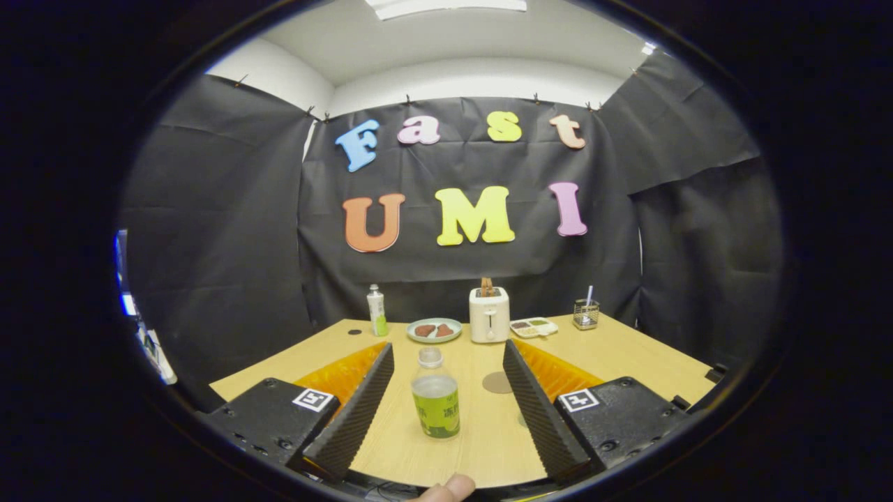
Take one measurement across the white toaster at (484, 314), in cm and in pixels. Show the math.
True size: about 12.0 cm
Edge pixels: (470, 315), (509, 314)
Size in pixels = sqrt((509 - 470)^2 + (315 - 314)^2) = 39 px
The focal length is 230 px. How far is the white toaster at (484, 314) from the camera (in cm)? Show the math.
Distance from the camera = focal length * true size / size in pixels = 230 * 12.0 / 39 = 70.8 cm
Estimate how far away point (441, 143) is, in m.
1.021
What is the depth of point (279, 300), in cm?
76.7
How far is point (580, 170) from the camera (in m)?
0.967
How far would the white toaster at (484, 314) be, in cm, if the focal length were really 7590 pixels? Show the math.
Distance from the camera = focal length * true size / size in pixels = 7590 * 12.0 / 39 = 2335.4 cm
